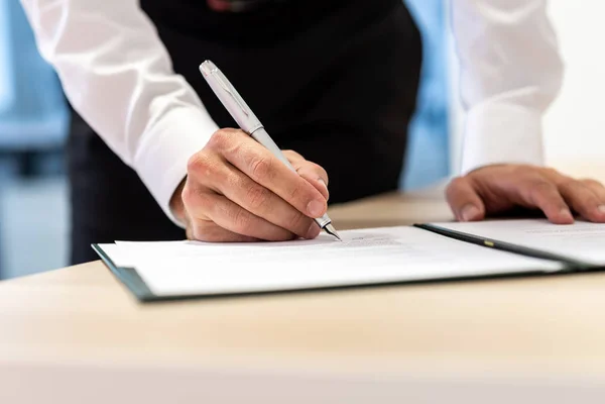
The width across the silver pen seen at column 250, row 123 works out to 0.5in.
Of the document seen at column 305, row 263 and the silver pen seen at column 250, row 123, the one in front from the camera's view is the document.
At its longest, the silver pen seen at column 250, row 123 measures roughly 5.4in.
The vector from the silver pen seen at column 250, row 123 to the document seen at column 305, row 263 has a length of 5.5in.
